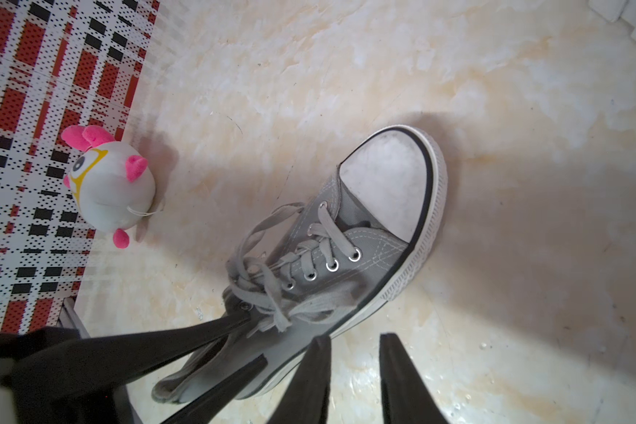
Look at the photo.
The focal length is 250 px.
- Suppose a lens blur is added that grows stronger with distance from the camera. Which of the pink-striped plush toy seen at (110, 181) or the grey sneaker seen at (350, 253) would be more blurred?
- The pink-striped plush toy
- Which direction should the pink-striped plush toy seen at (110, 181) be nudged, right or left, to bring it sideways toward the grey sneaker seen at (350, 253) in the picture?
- Right
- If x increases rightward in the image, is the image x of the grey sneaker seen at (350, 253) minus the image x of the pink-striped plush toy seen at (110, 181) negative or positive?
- Positive
